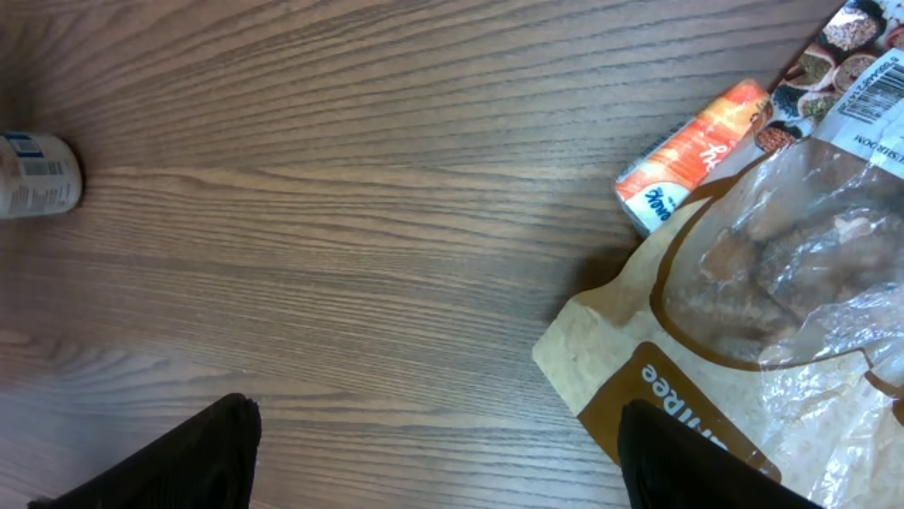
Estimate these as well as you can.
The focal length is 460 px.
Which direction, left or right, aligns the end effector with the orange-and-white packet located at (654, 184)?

Right, I think.

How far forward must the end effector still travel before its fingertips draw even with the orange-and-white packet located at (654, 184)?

About 145 mm, forward only.

